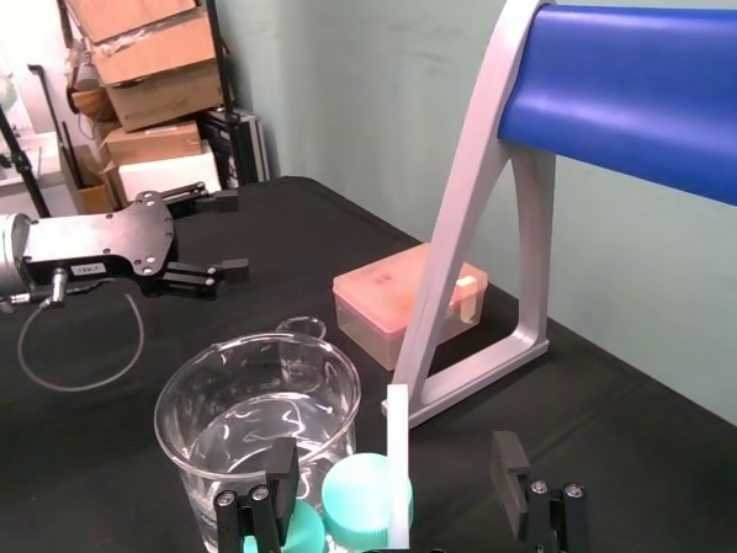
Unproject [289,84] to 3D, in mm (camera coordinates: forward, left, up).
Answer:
(1405, 230, 556)

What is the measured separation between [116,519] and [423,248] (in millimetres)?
334

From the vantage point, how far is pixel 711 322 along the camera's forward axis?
0.602 meters

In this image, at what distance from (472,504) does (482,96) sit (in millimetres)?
246

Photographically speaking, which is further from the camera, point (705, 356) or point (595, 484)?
point (705, 356)

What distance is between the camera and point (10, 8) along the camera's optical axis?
193.9 cm

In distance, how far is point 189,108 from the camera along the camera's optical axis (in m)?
1.677

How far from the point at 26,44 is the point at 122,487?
238.9 centimetres

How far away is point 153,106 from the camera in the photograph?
5.325 ft

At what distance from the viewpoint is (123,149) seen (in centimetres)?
158.0

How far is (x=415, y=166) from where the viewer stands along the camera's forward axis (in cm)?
102.2

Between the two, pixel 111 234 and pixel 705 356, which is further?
pixel 705 356

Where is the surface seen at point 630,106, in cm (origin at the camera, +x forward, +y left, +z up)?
(21.6, -11.7, 7.6)

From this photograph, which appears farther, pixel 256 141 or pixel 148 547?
pixel 256 141

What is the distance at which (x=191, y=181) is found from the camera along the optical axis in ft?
5.348

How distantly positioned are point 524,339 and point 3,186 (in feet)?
3.659

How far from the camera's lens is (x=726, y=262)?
1.853ft
